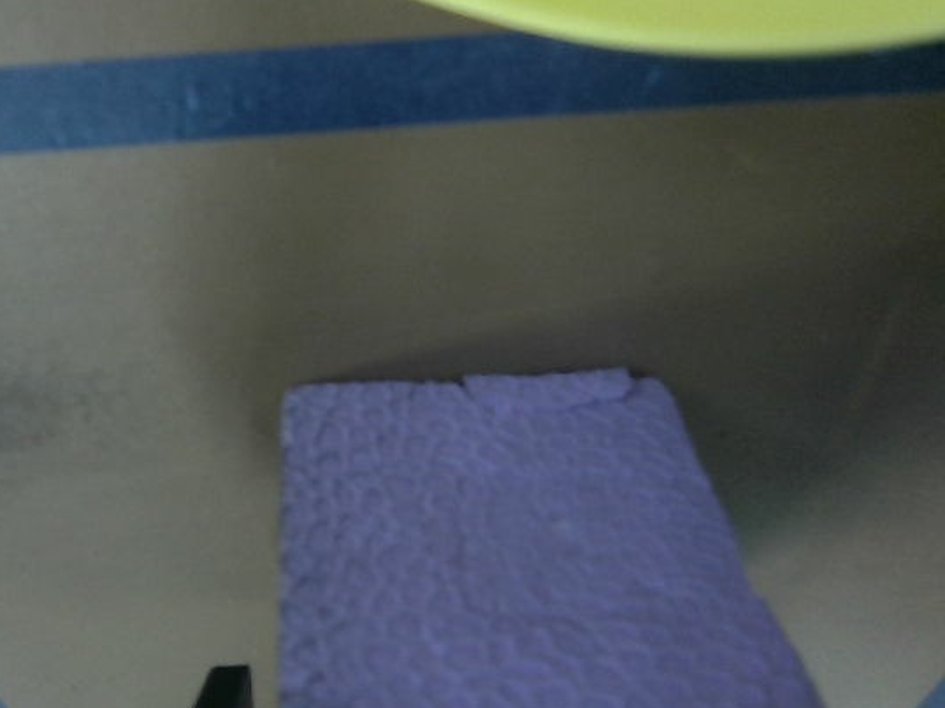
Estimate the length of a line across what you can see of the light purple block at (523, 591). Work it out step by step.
Actual span ~ 5.6 cm
Edge pixels: (281, 591), (754, 591)
Apparent span = 754 - 281 = 473 px
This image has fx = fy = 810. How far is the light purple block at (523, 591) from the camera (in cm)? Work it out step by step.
Depth = focal length * actual span / apparent span = 810 * 5.6 / 473 = 9.6 cm
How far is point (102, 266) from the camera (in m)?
0.107
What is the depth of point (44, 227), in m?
0.102
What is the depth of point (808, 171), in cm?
10.4
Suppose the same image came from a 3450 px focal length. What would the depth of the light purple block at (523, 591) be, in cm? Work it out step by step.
Depth = focal length * actual span / apparent span = 3450 * 5.6 / 473 = 40.8 cm
